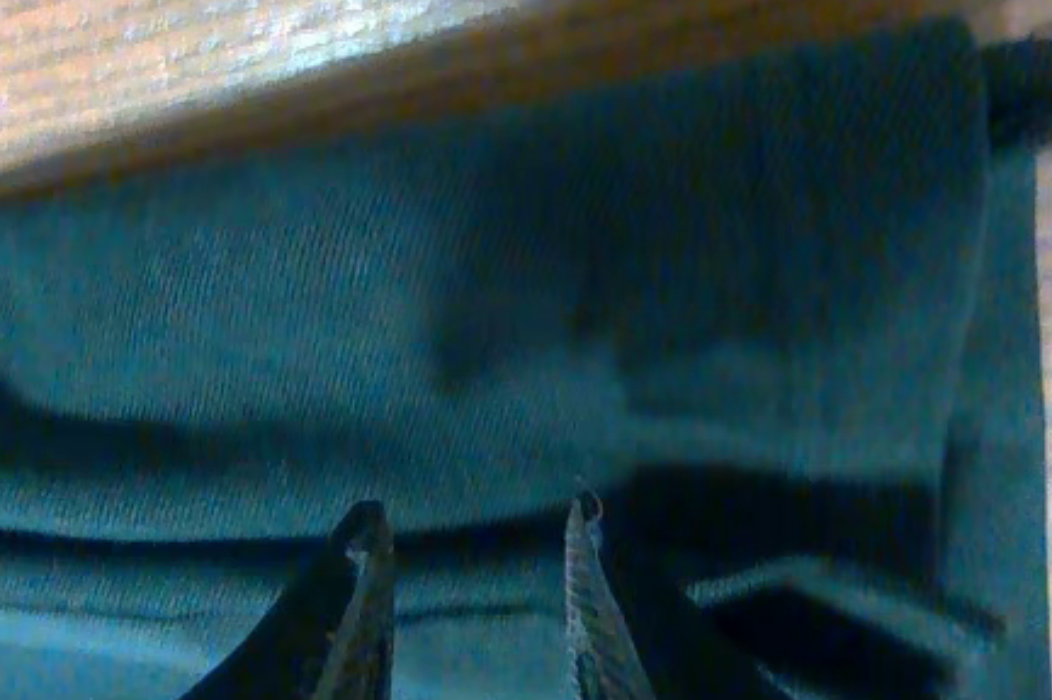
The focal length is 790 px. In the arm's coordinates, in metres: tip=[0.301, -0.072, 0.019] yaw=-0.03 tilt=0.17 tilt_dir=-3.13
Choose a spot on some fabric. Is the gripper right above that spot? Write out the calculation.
Fabric: at (657, 290)
Going straight down, the gripper lands at: (497, 456)
Error right in the image ≈ 0.019 m
Error up in the image ≈ 0.029 m
Image right, in the arm's axes = (cos(yaw), sin(yaw)) = (cos(-0.03), sin(-0.03)) = (1.000, -0.030)
Image up, in the arm's axes = (-sin(yaw), cos(yaw)) = (0.030, 1.000)
Move = error right × image right + error up × image up = 0.019 × (1.000, -0.030) + 0.029 × (0.030, 1.000) = (0.020, 0.028) m
New position = tip + move = (0.301, -0.072) + (0.020, 0.028) = (0.321, -0.044) m
Distance to move = √(0.020² + 0.028²) = 0.034 m
Lined up (within 0.02 m)? 0.034 ≥ 0.02, so no
